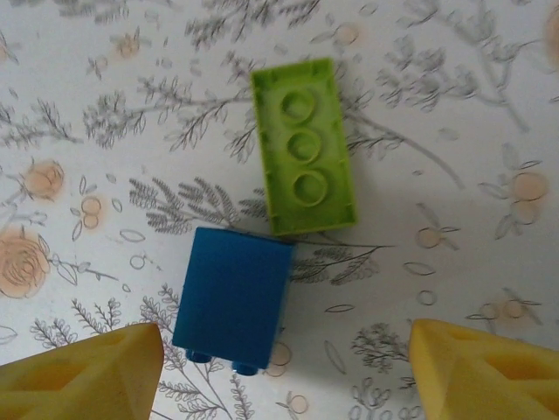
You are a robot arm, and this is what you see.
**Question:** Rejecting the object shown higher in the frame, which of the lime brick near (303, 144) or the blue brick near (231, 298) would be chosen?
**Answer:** the blue brick

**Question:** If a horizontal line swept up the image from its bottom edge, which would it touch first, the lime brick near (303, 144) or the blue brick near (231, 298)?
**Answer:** the blue brick

